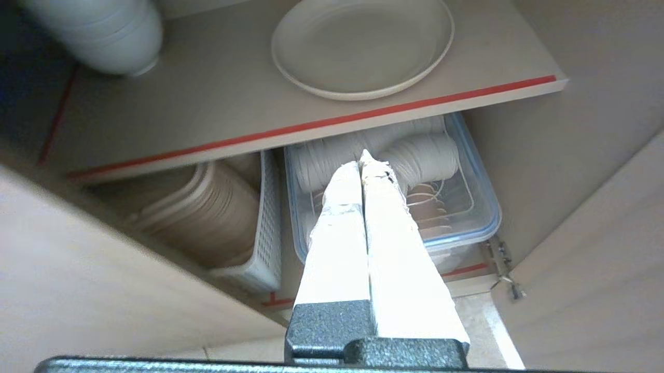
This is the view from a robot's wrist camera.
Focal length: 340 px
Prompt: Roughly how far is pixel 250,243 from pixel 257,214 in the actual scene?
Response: 0.052 m

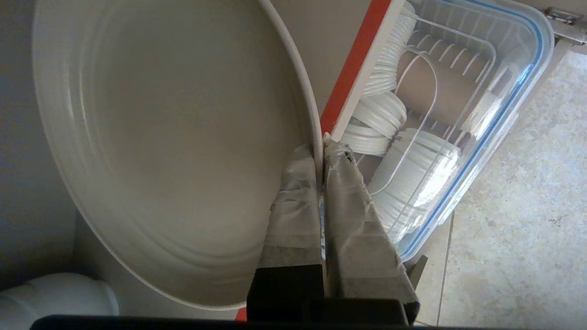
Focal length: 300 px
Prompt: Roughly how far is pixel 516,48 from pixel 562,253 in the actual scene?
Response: 0.445 m

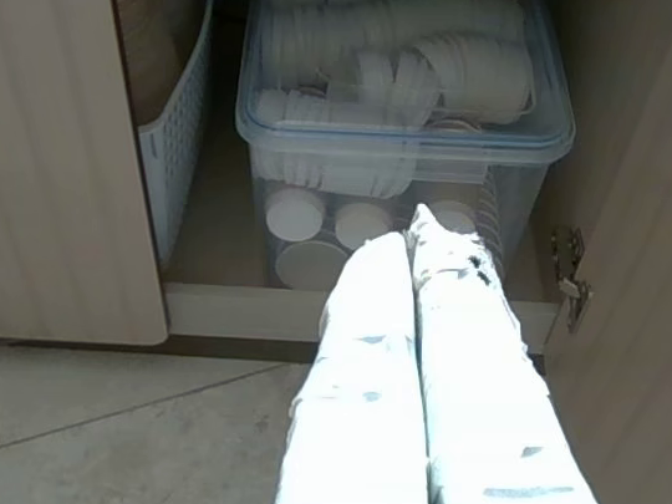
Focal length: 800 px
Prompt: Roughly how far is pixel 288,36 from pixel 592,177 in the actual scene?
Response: 0.333 m

